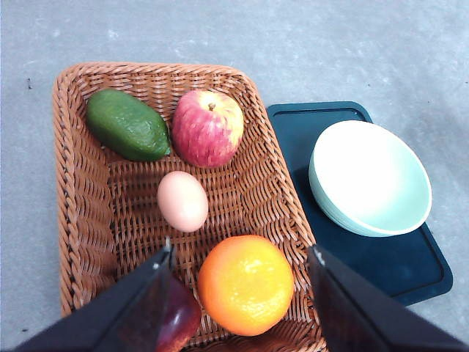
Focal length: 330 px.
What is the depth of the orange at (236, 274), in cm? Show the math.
Real span ≈ 7.4 cm
Edges: (212, 250), (280, 318)
Span in pixels = √((280 − 212)² + (318 − 250)²) = 96 px
Distance from the camera = focal length × real span ÷ span in pixels = 330 × 7.4 ÷ 96 = 25.4 cm
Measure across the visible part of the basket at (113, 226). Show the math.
Real span ≈ 19.8 cm
Edges: (57, 212), (299, 203)
Span in pixels = √((299 − 57)² + (212 − 203)²) = 242 px
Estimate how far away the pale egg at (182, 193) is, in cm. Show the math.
Real span ≈ 5.5 cm
Edges: (182, 171), (182, 231)
Span in pixels = 231 − 171 = 60 px
Distance from the camera = focal length × real span ÷ span in pixels = 330 × 5.5 ÷ 60 = 30.2 cm
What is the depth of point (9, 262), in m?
0.28
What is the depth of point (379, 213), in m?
0.39
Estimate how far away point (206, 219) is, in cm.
33.3
